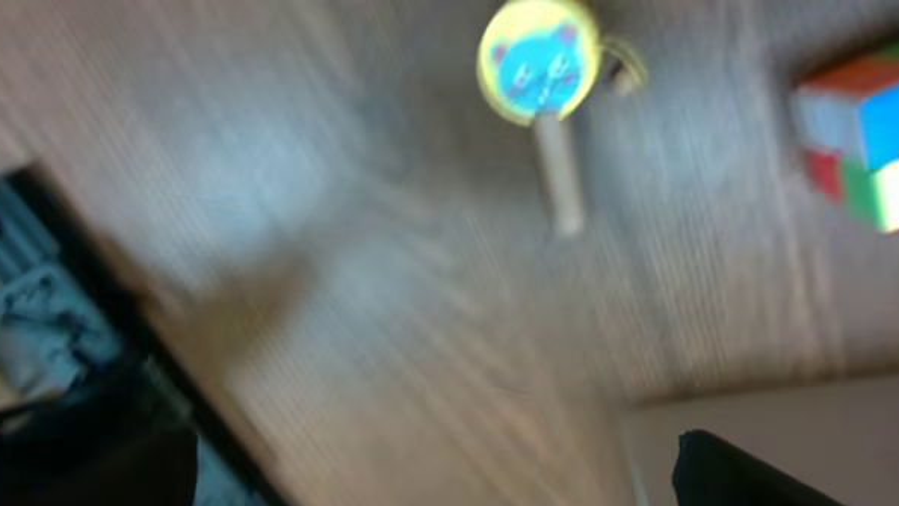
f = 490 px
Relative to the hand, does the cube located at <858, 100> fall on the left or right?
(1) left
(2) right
2
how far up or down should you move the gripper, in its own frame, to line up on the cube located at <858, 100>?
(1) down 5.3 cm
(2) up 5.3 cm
2
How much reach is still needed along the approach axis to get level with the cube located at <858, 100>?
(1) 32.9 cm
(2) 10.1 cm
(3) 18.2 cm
2
